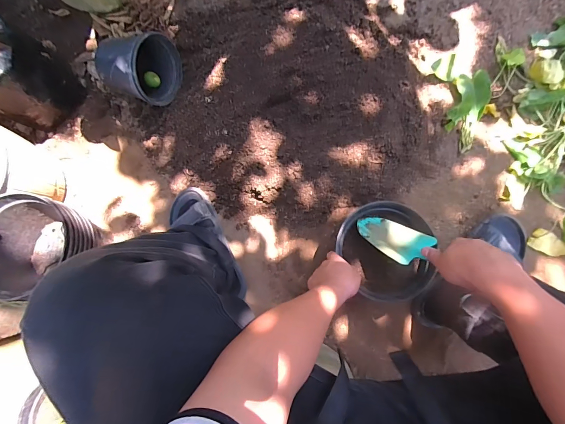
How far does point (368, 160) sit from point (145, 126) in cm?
51.3

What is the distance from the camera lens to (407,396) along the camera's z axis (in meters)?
0.378

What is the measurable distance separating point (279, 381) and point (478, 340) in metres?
0.396

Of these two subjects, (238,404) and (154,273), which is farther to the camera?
(154,273)

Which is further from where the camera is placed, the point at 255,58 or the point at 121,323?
the point at 255,58

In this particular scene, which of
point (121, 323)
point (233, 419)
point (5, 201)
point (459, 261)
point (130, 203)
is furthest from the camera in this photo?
point (130, 203)

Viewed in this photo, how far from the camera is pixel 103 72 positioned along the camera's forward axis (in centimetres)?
65.5

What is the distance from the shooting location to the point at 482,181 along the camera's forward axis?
0.685 m

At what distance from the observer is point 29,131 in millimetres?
739

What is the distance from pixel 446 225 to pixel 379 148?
0.740 ft

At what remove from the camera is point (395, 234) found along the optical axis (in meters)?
0.549

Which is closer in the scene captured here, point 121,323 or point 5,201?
point 121,323

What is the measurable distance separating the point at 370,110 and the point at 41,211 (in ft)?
2.216

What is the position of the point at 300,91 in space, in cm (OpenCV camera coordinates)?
(3.7, -25.5, 66.4)

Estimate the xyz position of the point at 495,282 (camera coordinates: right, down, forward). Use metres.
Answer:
(0.225, 0.075, 0.332)

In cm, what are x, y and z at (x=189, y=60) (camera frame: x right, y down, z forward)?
(-21.2, -34.7, 71.6)

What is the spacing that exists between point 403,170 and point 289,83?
30.5 cm

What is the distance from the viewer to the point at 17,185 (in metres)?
0.572

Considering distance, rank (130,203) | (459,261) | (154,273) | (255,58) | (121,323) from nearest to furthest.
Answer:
(121,323)
(154,273)
(459,261)
(255,58)
(130,203)

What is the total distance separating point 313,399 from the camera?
1.122 feet

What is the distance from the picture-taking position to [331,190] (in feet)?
2.165

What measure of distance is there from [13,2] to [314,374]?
1.069 metres

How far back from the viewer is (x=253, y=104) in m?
0.635
